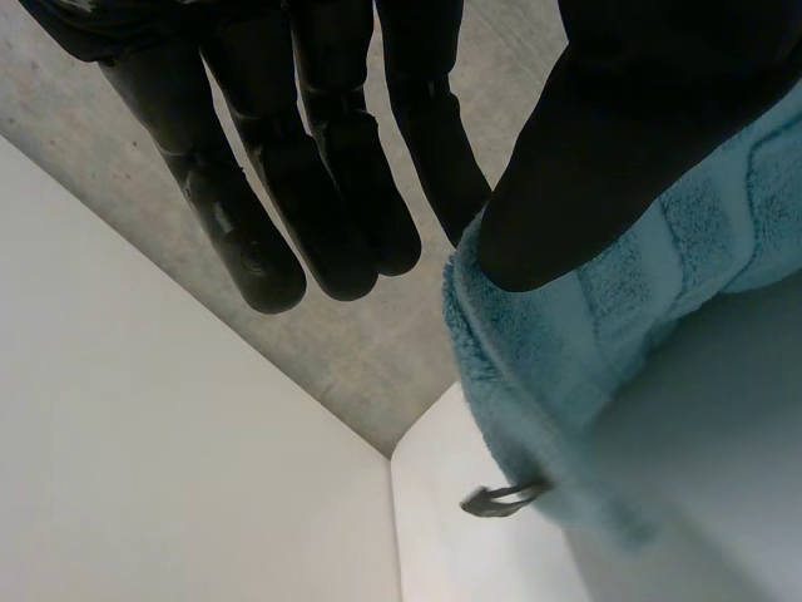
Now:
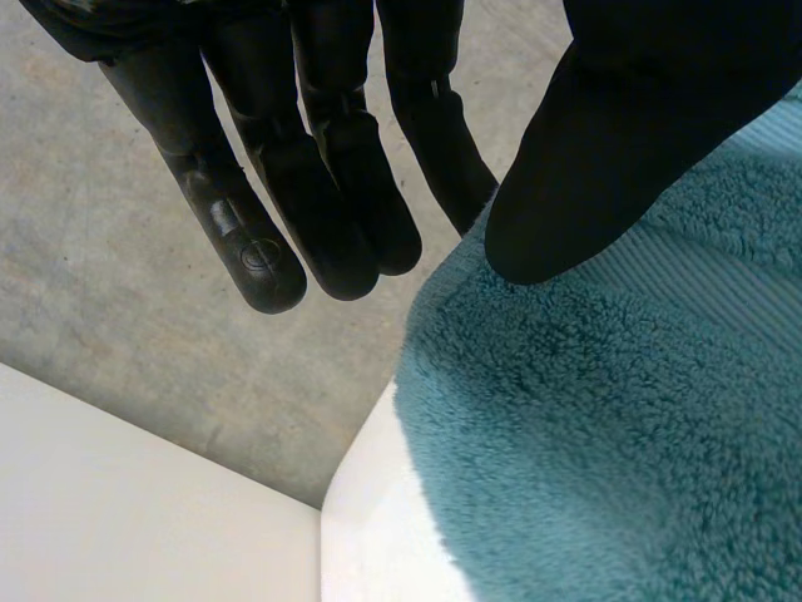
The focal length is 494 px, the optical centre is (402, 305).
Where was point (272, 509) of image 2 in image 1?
[360, 449]
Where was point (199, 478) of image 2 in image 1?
[318, 416]
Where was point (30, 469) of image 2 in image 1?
[234, 385]
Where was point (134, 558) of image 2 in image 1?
[293, 454]
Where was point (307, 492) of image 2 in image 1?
[381, 443]
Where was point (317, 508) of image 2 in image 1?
[388, 457]
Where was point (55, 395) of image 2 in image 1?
[235, 339]
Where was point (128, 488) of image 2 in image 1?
[282, 411]
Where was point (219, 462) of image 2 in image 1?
[326, 409]
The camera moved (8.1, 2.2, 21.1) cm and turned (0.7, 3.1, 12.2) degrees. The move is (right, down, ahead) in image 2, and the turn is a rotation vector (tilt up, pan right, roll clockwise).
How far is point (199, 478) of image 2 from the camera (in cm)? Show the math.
In image 1: (318, 416)
Lens distortion: small
Without the rotation = (318, 416) rotated by (-0.7, -3.1, -12.2) degrees = (317, 442)
Parallax in x = 317 - 199 = 118 px
Pixels from centre = 317 - 402 = -85 px
Depth = (focal length * move right - pixels from centre * move ahead) / parallax = (494 * 8.1 - (-85) * 21.1) / 118 = (4001.4 - (-1793.5)) / 118 = 5794.9 / 118 = 49.1 cm
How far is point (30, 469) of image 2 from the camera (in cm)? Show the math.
In image 1: (234, 385)
Lens distortion: small
Without the rotation = (234, 385) rotated by (-0.7, -3.1, -12.2) degrees = (225, 430)
Parallax in x = 225 - 30 = 195 px
Pixels from centre = 225 - 402 = -177 px
Depth = (focal length * move right - pixels from centre * move ahead) / parallax = (494 * 8.1 - (-177) * 21.1) / 195 = (4001.4 - (-3734.7)) / 195 = 7736.1 / 195 = 39.7 cm
